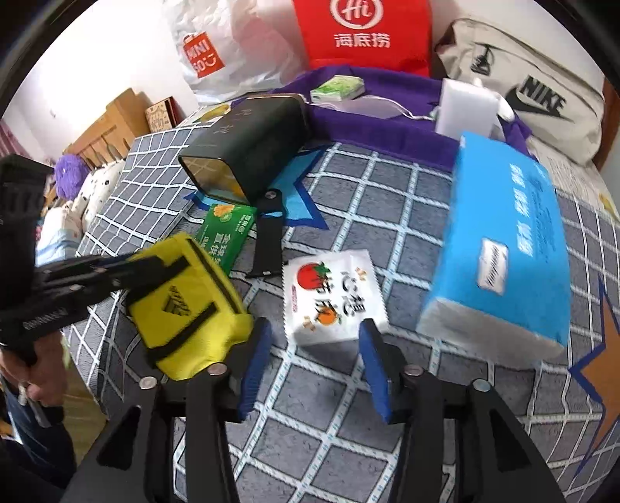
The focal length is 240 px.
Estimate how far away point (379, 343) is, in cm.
9.4
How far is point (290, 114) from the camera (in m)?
0.200
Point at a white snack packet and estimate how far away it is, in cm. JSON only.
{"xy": [333, 293], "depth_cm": 15.0}
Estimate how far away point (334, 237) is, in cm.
18.0
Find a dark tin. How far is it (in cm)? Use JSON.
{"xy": [248, 151], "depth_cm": 17.7}
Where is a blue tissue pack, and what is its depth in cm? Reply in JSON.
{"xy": [508, 240], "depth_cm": 9.1}
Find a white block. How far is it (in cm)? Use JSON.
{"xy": [465, 108], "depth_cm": 14.5}
